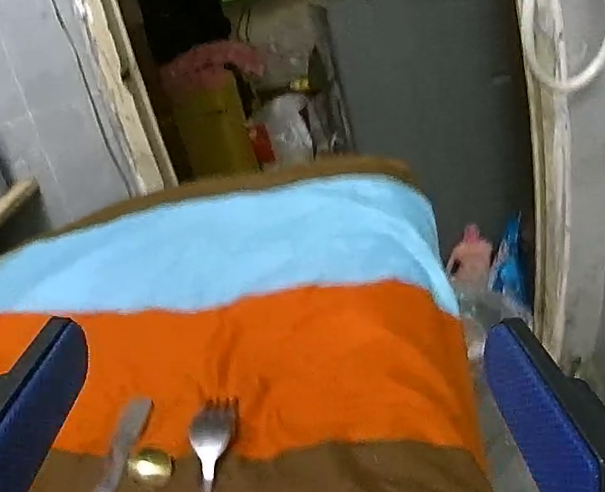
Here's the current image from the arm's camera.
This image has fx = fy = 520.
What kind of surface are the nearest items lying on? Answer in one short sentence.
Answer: They are lying on a cloth with wide brown, orange and light blue stripes.
What distance is the spot near (x=150, y=467) from the camera at? Give it in cm.
Answer: 27.4cm
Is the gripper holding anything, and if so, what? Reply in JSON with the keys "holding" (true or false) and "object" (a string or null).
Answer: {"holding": false, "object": null}
Depth reading at the striped cloth near (x=295, y=352)? Give it in cm.
Answer: 35.3cm
Quick one: pixel (x=512, y=41) nearer the lens than the fork near (x=213, y=440)?
Answer: nope
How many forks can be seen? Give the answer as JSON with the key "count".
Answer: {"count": 1}
